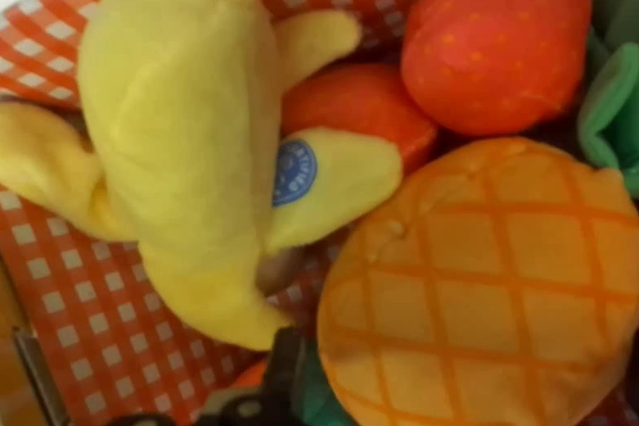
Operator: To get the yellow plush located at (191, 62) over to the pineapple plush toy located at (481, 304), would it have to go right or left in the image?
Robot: Right.
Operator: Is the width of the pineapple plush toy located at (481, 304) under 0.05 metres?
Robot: No.
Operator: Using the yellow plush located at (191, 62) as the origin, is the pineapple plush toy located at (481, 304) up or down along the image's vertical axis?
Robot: Down.
